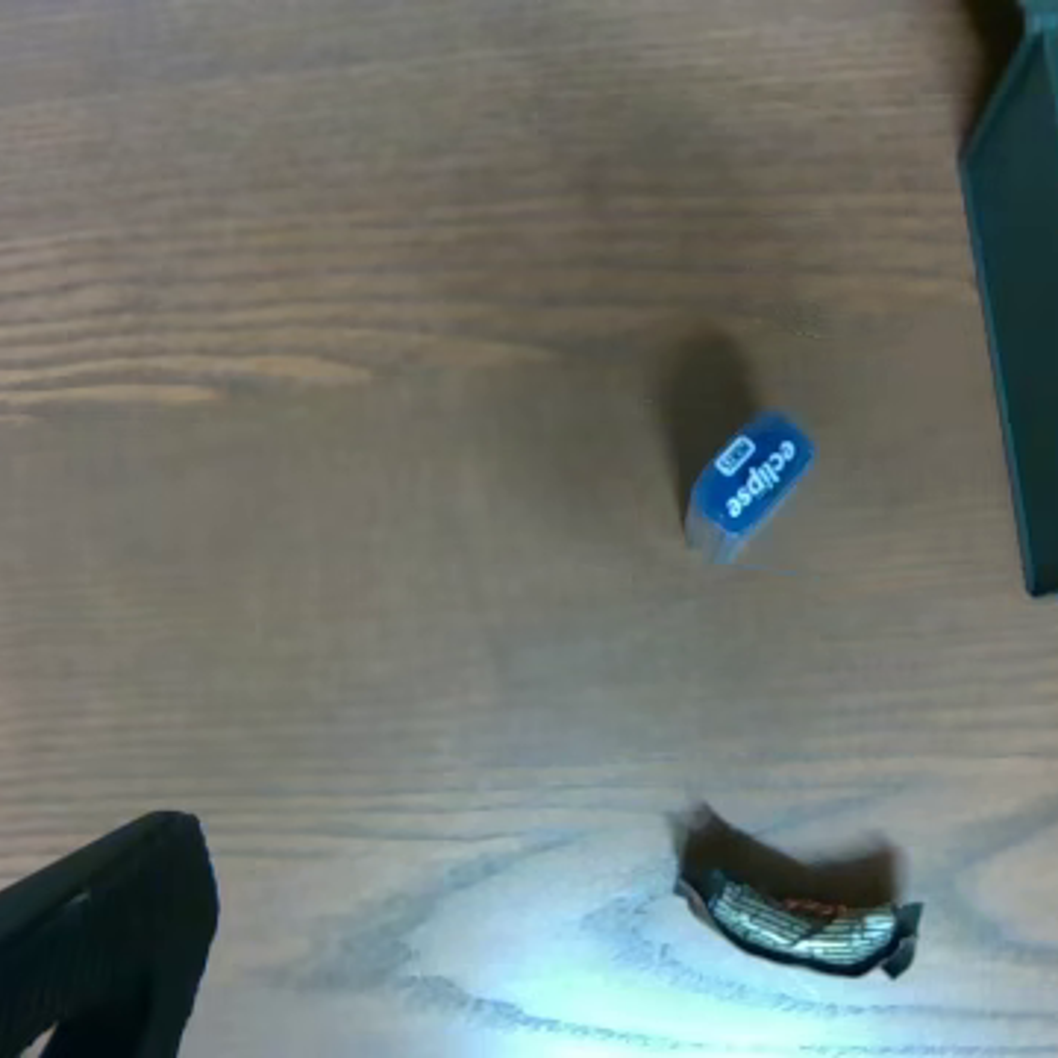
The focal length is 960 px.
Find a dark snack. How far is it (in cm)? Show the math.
Location: (850, 941)
Edge pixels: (699, 909), (916, 945)
Size in the image = √((916 - 699)² + (945 - 909)²) = 220 px
Physical size ≈ 7.4 cm
Depth = focal length · physical size / size in the image = 960 · 7.4 / 220 = 32.3 cm
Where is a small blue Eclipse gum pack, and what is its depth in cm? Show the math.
Location: (745, 483)
Edge pixels: (716, 462), (773, 512)
Size in the image = √((773 - 716)² + (512 - 462)²) = 76 px
Physical size ≈ 2.3 cm
Depth = focal length · physical size / size in the image = 960 · 2.3 / 76 = 29.1 cm
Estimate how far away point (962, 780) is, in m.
0.34
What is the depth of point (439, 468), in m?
0.37
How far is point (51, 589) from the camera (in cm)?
36.5
